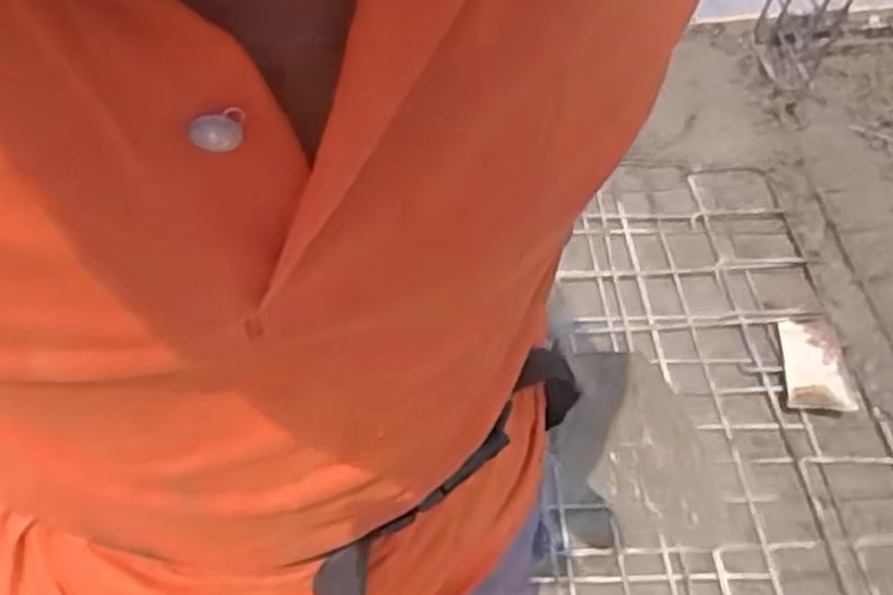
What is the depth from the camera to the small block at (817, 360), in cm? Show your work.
Opposite edges: (817, 319), (817, 410)
Real span parallel to the image plane ≈ 14.9 cm
Apparent span = 410 - 319 = 91 px
Focal length ≈ 840 px
Distance from the camera = focal length · real span / apparent span = 840 · 14.9 / 91 = 137.5 cm
